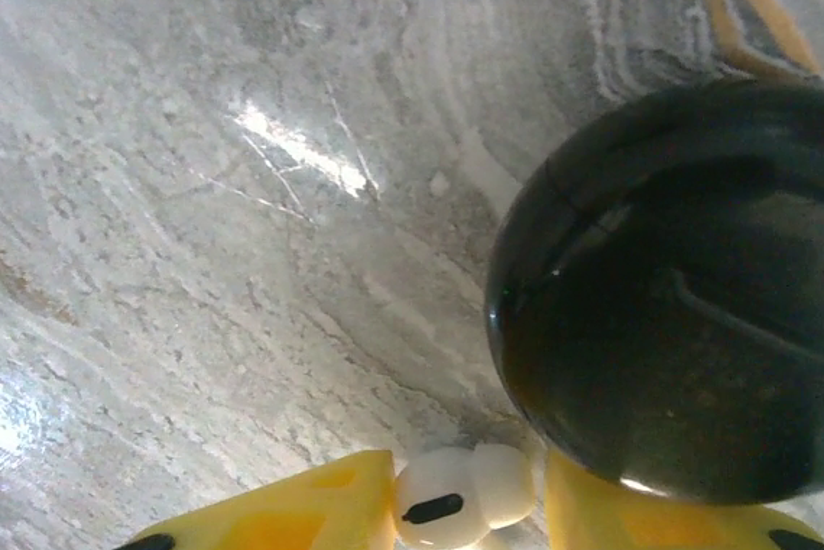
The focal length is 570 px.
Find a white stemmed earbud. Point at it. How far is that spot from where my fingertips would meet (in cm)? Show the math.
Where the fingertips would meet: at (470, 473), depth: about 9.3 cm
White stemmed earbud: at (457, 494), depth: about 8.4 cm
Forward = object depth - fingertip depth = 8.4 - 9.3 = -0.9 cm
Right of the fingertips: about -0.2 cm
Down from the fingertips: about -0.1 cm
Distance = sqrt(forward^2 + right^2 + down^2) = sqrt((-0.9)^2 + (-0.2)^2 + (-0.1)^2) = 0.9 cm
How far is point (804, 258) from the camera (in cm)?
5.0
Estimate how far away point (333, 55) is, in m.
0.067
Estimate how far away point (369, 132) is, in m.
0.071
